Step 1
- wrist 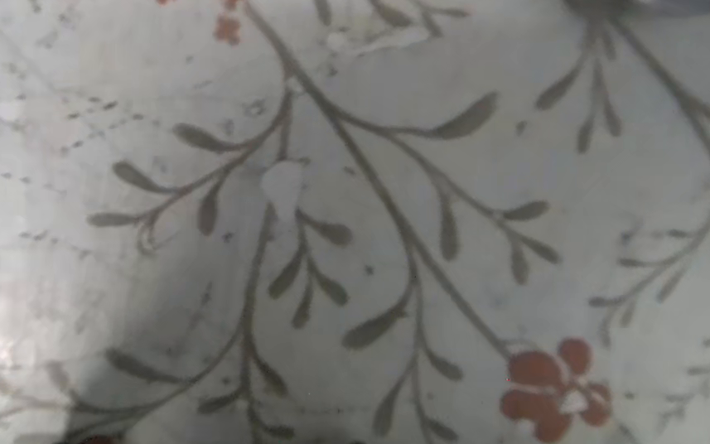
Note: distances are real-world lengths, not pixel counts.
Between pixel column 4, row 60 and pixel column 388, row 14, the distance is 2.3 inches.
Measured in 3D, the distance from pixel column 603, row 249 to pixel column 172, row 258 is 2.7 inches.
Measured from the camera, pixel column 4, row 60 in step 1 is 2.8 inches away.
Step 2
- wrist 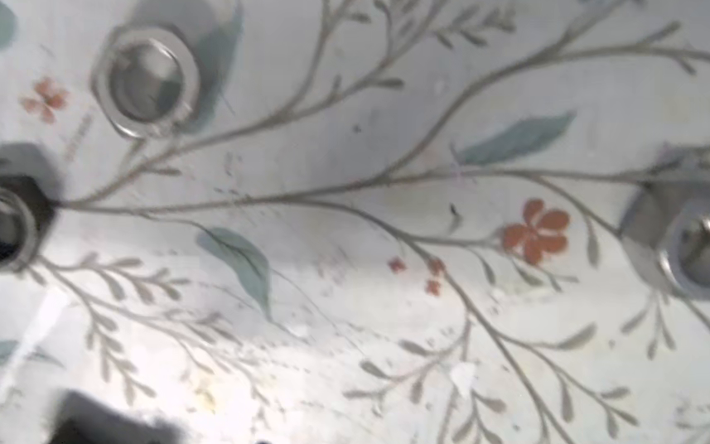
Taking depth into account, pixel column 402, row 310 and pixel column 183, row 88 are 3.0 inches apart.
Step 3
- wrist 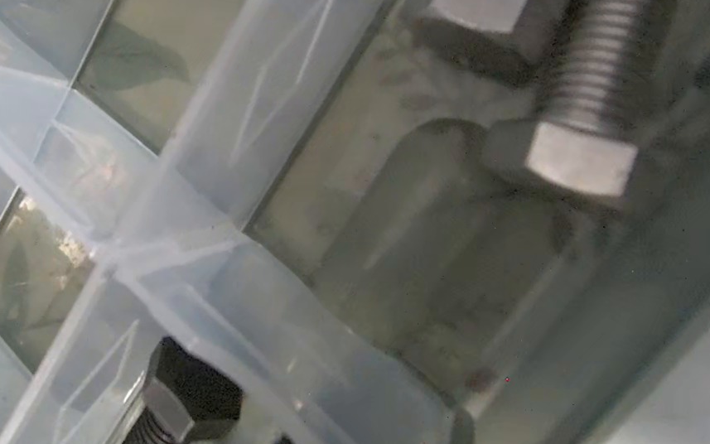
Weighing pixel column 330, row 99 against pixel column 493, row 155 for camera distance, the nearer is pixel column 493, row 155.
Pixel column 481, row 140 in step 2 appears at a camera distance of 5.8 inches.
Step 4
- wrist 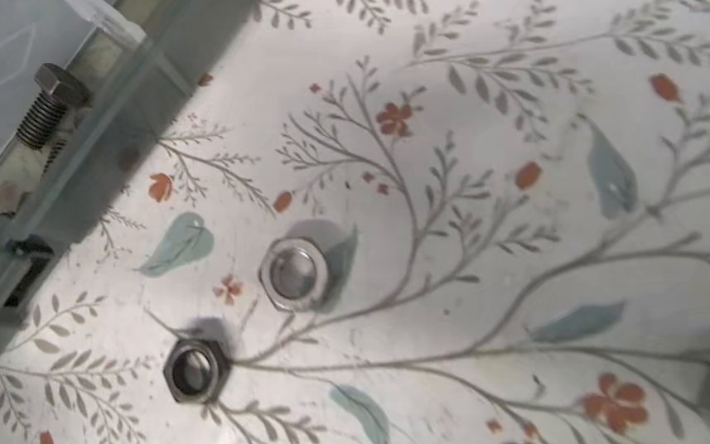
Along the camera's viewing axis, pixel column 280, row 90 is 8.8 inches out.
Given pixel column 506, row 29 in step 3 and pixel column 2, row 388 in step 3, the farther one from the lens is pixel column 2, row 388 in step 3.
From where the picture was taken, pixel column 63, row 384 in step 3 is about 3.7 inches away.
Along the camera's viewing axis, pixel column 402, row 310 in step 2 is 6.0 inches out.
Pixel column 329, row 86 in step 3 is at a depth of 5.0 inches.
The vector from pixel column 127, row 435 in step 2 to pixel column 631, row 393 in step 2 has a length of 5.2 inches.
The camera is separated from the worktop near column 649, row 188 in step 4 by 8.2 inches.
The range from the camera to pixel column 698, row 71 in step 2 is 6.1 inches.
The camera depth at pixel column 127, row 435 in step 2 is 5.7 inches.
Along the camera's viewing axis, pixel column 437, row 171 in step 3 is 5.1 inches out.
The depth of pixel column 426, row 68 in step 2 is 5.5 inches.
